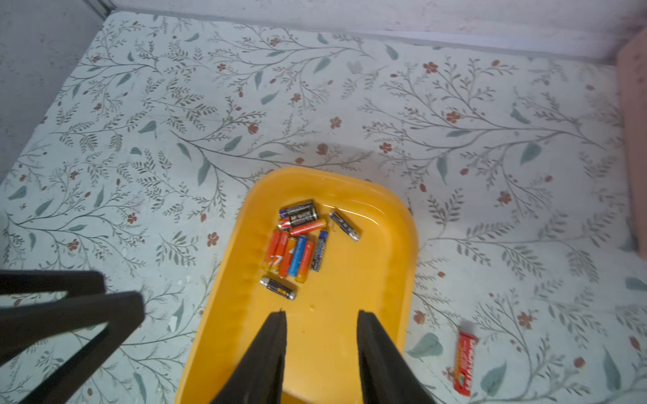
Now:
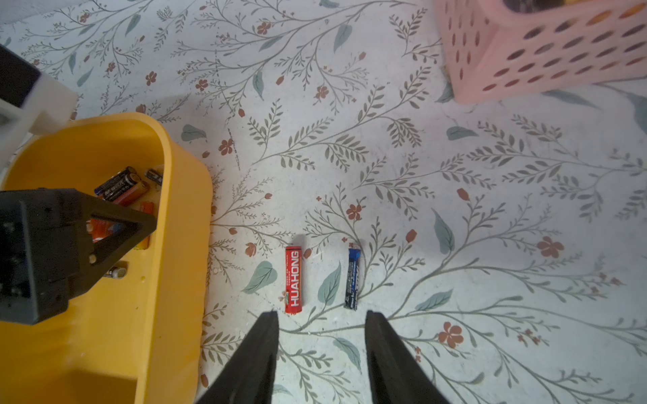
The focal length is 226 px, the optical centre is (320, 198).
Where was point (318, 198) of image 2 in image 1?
[491, 294]
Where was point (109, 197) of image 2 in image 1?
[293, 223]
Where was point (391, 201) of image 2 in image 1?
[563, 323]
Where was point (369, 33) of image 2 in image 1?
[557, 160]
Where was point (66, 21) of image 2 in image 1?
[255, 39]
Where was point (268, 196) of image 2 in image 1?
[441, 274]
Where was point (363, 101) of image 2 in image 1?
[545, 221]
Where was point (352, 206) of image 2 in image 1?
[523, 314]
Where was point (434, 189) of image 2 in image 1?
[607, 328]
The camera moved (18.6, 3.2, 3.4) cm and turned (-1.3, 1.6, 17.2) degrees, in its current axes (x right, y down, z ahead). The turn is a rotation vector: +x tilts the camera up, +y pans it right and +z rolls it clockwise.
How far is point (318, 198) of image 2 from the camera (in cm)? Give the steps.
Match in image 1: (491, 294)
Lens distortion: small
Without the rotation = (491, 294) rotated by (1.3, -1.6, -17.2) degrees = (499, 234)
Disparity in x = 499 - 318 = 181 px
Pixels from centre = 499 - 320 = 179 px
Depth = (focal length · move right - pixels from centre · move ahead) / disparity = (226 · 18.6 - 179 · 3.4) / 181 = (4203.6 - 608.6) / 181 = 3595 / 181 = 19.9 cm
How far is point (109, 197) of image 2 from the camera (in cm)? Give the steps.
Match in image 1: (293, 223)
Lens distortion: small
Without the rotation = (293, 223) rotated by (1.3, -1.6, -17.2) degrees = (295, 226)
Disparity in x = 295 - 109 = 186 px
Pixels from centre = 295 - 320 = -25 px
Depth = (focal length · move right - pixels from centre · move ahead) / disparity = (226 · 18.6 - (-25) · 3.4) / 186 = (4203.6 - (-85)) / 186 = 4288.6 / 186 = 23.1 cm
